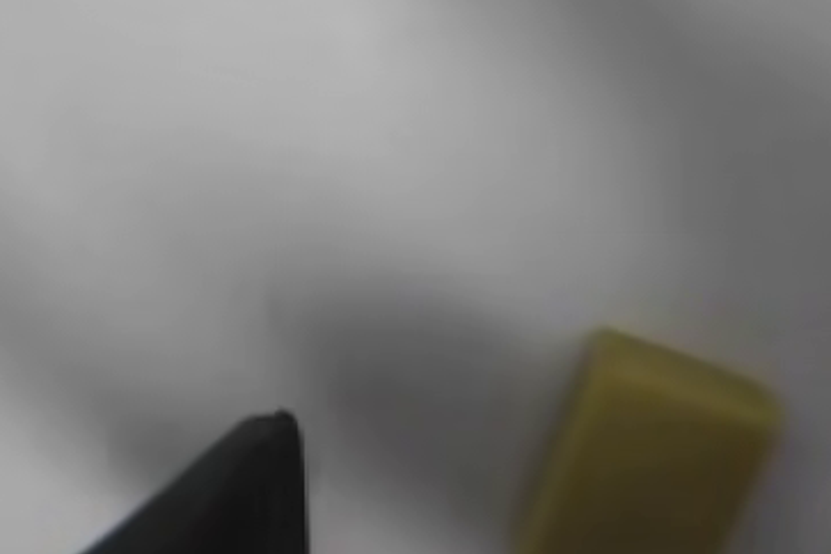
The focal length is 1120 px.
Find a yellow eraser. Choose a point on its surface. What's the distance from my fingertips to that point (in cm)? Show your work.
Where the fingertips would meet: pixel (568, 493), depth ≈ 12.0 cm
Yellow eraser: pixel (639, 481), depth ≈ 12.6 cm
Ahead = object depth - fingertip depth = 12.6 - 12.0 = 0.6 cm
Right of the fingertips ≈ 0.8 cm
Down from the fingertips ≈ 0.0 cm
Total distance = sqrt(ahead^2 + right^2 + down^2) = sqrt(0.6^2 + 0.8^2 + 0.0^2) = 1.0 cm
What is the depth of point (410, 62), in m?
0.124
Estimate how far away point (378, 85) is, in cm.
12.5
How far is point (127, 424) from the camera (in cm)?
13.5
